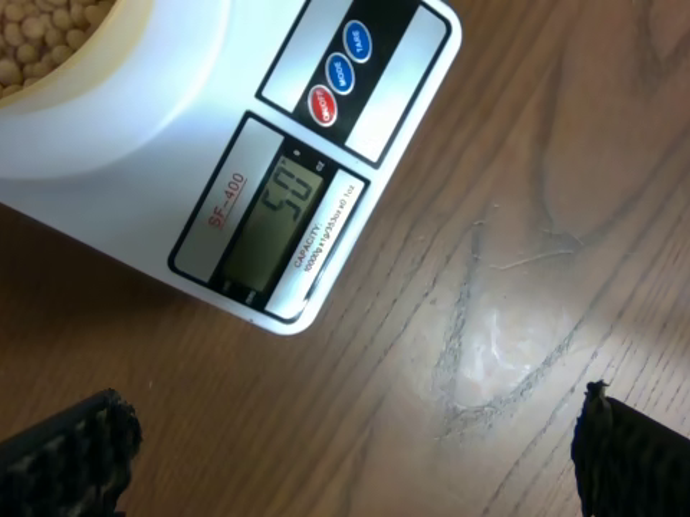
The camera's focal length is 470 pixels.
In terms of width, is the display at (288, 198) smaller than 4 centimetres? Yes
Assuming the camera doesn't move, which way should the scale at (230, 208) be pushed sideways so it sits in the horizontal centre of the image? Right
